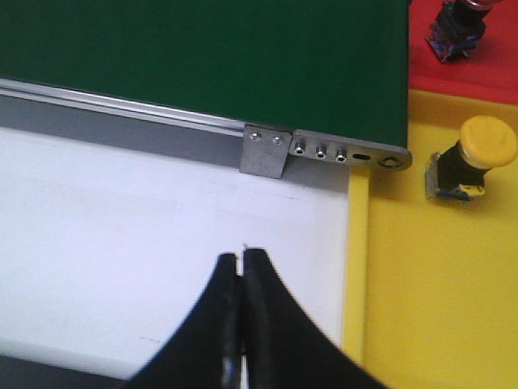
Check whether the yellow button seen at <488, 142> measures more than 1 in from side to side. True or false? true
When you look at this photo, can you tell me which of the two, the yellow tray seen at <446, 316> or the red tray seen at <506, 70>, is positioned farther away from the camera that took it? It would be the red tray.
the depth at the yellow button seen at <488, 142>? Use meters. It's 0.313 m away.
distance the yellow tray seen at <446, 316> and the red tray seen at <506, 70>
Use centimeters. ~24.1 cm
